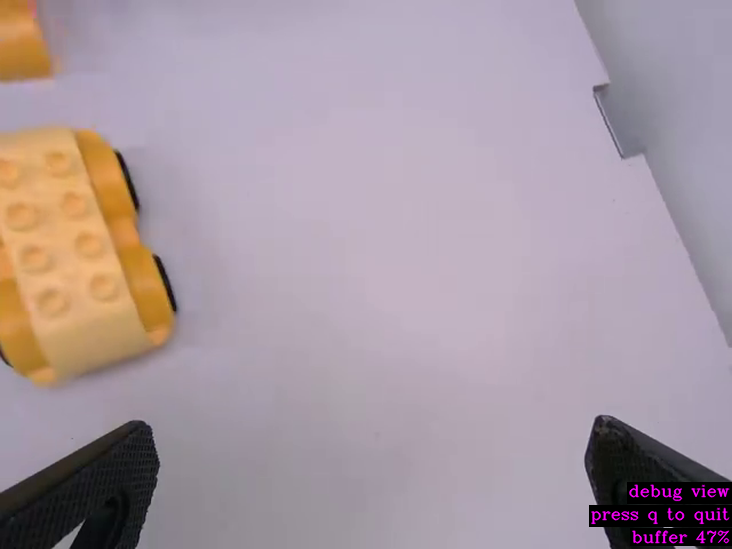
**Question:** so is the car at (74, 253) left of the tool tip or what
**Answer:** Yes.

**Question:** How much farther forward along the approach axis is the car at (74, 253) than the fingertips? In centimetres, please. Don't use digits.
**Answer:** Seven centimetres.

